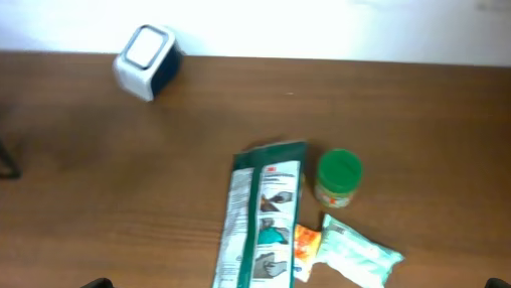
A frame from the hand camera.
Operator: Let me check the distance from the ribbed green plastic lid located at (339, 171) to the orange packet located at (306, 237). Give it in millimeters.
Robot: Approx. 110 mm
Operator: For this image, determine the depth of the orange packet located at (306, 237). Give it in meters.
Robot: Approx. 0.496 m
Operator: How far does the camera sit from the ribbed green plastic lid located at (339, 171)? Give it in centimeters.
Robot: Approx. 48.5 cm
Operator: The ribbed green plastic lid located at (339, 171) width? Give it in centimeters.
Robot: Approx. 6.7 cm
